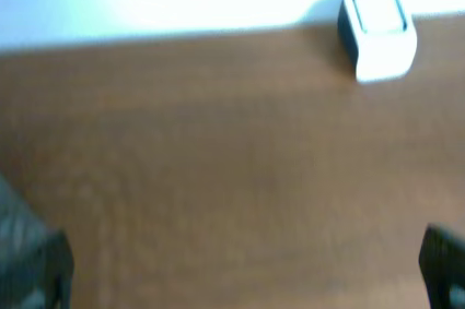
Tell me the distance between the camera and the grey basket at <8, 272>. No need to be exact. 70 mm
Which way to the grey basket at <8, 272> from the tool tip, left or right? left
